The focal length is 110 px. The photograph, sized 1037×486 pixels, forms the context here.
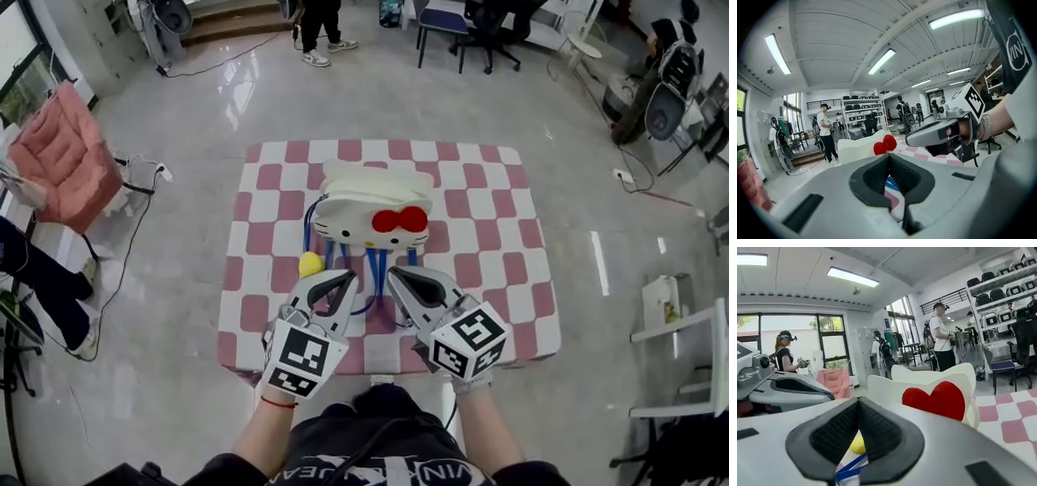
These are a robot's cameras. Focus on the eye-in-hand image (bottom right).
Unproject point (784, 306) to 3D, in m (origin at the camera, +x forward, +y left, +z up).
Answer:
(1.962, 2.666, 1.500)

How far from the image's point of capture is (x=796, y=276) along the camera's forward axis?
1410 mm

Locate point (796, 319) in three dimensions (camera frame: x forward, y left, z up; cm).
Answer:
(244.1, 261.7, 131.4)

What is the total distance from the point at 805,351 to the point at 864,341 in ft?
6.091

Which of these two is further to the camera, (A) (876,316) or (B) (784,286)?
(A) (876,316)

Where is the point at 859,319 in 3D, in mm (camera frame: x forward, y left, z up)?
(3896, 1002, 1764)

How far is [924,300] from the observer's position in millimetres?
7495

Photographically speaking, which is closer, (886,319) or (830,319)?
(830,319)

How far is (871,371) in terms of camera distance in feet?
12.283

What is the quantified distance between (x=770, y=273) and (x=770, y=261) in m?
0.354

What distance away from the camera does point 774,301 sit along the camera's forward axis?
1.647 metres

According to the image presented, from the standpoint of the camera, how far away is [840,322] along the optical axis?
11.742 feet

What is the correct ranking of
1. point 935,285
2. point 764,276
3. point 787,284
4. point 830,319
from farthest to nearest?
1. point 935,285
2. point 830,319
3. point 787,284
4. point 764,276

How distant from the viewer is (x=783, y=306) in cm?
192.8

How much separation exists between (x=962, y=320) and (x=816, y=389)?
9.089 m

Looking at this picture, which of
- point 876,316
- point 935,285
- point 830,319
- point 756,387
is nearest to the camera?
point 756,387

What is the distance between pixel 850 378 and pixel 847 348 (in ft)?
3.551

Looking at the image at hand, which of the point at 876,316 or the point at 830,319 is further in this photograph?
the point at 876,316

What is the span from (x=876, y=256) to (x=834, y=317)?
8.121ft

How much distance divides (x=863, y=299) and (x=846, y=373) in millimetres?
2876

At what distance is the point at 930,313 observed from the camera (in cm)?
698.9

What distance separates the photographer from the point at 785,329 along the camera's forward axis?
7.395ft

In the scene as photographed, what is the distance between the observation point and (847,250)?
1.264 m
